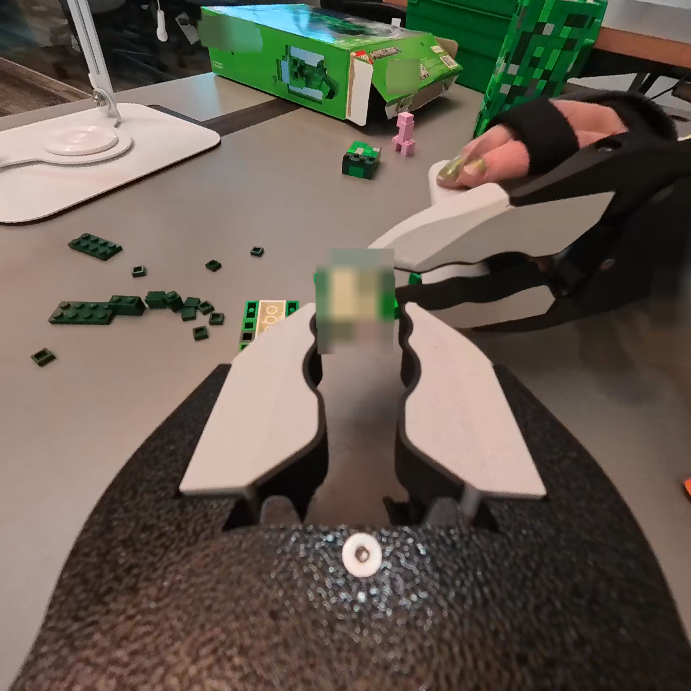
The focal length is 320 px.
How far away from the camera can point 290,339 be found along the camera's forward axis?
0.345 feet

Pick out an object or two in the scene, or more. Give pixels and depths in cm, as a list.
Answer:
- smooth grey table (223, 203): 29.1 cm

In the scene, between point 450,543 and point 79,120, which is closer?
point 450,543

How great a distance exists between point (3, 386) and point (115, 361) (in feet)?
0.163

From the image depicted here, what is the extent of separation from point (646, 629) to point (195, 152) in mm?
425

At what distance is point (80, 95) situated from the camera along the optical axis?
2057 millimetres

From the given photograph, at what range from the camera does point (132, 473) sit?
6.8 centimetres

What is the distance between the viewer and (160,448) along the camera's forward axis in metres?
0.072

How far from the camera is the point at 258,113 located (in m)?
0.423

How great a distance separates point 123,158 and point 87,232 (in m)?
0.117

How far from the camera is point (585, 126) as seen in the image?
131 mm

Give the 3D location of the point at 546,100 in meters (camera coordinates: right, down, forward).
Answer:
(0.083, -0.102, 0.126)

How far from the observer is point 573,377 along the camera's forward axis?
20.1 cm

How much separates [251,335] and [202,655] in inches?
6.15

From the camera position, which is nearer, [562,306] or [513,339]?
[562,306]

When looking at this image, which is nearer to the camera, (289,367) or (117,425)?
(289,367)

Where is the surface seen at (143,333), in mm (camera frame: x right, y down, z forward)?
(-122, -9, 201)

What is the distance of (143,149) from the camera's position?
1.078ft
